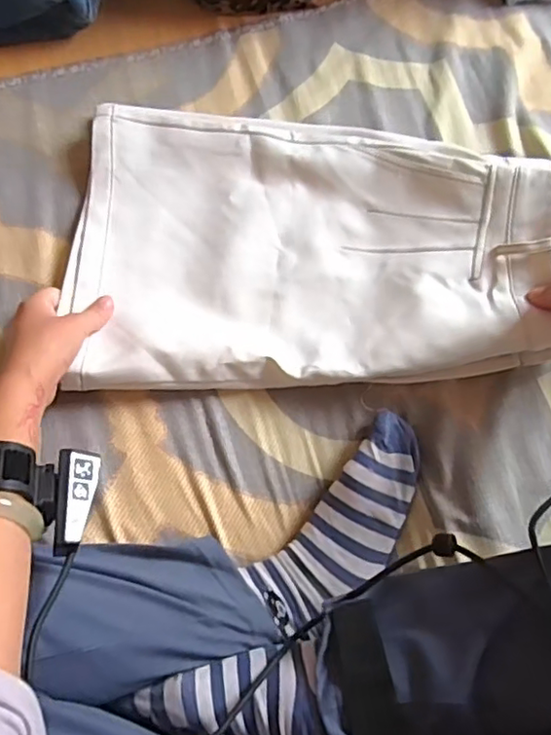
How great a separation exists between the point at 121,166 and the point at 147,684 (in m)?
0.461

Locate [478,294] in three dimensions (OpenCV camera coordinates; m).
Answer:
(0.181, -0.065, 0.537)

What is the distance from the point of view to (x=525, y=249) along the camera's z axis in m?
0.532

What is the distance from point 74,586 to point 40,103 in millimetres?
498

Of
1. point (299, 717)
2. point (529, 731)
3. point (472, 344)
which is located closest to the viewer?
point (529, 731)

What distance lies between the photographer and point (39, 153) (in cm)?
62.3

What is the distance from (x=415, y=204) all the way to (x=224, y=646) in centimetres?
42.4

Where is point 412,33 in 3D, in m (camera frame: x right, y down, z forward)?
(0.156, -0.380, 0.676)

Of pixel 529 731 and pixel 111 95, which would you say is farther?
pixel 111 95

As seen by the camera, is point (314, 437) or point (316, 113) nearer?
point (314, 437)

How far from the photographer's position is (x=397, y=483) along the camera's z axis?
53.3 centimetres

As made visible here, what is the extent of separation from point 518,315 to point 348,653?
30.6cm

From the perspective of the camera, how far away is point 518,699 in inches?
15.44

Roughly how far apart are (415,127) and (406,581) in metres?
0.451

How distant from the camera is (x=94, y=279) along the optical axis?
0.561 meters

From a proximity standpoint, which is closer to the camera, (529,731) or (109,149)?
(529,731)

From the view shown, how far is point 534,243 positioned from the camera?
1.734ft

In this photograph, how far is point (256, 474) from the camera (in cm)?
54.1

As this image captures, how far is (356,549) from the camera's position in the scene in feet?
1.682

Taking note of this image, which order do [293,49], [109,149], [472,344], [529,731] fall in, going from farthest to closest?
[293,49] > [109,149] > [472,344] > [529,731]

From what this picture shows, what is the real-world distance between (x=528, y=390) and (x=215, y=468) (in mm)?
288

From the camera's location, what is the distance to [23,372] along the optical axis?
17.49 inches

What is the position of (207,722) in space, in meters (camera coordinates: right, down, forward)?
(-0.048, 0.252, 0.440)
